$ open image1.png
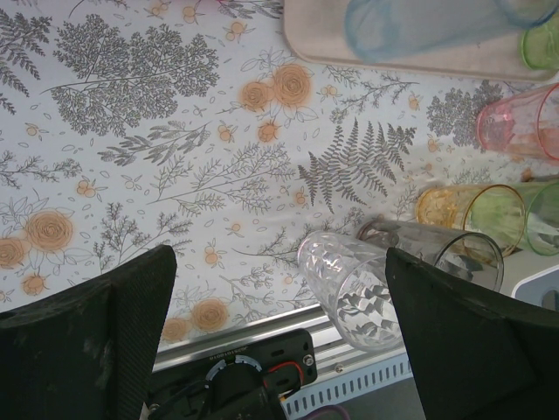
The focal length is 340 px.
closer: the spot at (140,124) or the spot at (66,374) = the spot at (66,374)
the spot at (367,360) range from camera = 44.8 cm
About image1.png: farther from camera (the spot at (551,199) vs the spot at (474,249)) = the spot at (551,199)
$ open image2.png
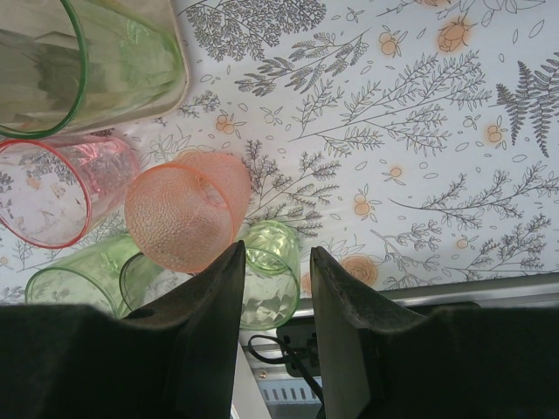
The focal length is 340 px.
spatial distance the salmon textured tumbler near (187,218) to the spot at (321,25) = 18.6 cm
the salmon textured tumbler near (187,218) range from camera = 28.9 cm
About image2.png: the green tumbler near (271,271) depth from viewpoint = 33.9 cm
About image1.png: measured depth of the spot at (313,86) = 37.1 cm
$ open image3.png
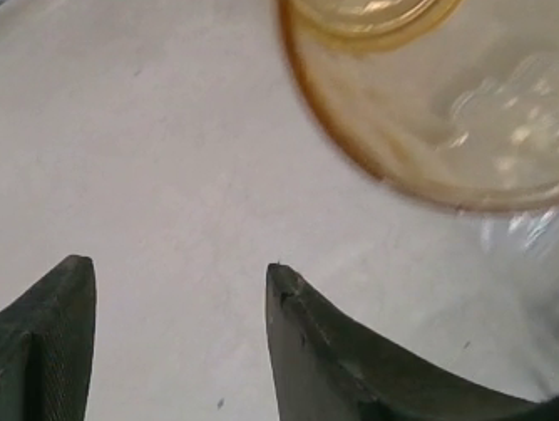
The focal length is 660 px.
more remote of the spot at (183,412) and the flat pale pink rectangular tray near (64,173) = the spot at (183,412)
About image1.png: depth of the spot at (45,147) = 31.4 cm
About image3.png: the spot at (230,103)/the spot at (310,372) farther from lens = the spot at (230,103)
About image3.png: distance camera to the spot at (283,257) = 22.3 cm
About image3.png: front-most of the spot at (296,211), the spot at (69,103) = the spot at (69,103)
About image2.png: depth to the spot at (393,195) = 29.7 cm
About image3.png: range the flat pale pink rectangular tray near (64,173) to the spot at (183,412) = 10.3 cm
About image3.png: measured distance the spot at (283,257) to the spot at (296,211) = 1.7 cm
